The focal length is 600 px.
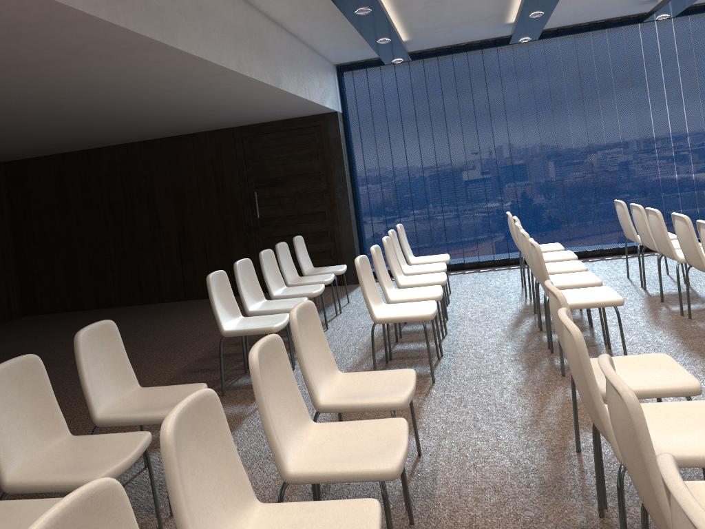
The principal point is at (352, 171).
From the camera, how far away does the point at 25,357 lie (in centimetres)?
272

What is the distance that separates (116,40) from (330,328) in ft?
12.3

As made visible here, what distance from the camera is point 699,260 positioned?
14.9 feet

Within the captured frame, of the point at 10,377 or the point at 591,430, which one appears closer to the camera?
the point at 10,377

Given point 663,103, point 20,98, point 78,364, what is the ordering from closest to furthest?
1. point 78,364
2. point 20,98
3. point 663,103

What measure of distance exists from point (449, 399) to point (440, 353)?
2.96 ft

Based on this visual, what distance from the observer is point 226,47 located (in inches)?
185

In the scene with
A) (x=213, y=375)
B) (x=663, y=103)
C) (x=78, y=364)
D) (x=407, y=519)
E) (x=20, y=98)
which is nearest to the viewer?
(x=407, y=519)

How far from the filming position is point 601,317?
4571mm

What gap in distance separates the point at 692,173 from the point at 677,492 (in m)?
7.93

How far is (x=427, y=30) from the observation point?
7.33m

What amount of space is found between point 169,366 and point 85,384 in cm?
261

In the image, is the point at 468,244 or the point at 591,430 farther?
the point at 468,244

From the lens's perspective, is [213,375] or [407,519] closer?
[407,519]

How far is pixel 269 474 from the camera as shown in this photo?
3.18m

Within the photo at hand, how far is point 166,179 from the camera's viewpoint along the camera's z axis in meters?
9.03

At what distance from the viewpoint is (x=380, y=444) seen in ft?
7.71

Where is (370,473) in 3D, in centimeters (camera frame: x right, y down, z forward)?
(6, 106, 212)

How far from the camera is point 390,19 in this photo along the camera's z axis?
227 inches

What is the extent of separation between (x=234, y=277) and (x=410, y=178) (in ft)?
9.70

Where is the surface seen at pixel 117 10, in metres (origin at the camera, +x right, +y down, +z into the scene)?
(-1.25, -0.85, 3.21)

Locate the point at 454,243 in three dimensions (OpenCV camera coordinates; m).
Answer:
(1.44, 1.01, 8.48)

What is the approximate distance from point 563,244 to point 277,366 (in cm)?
652
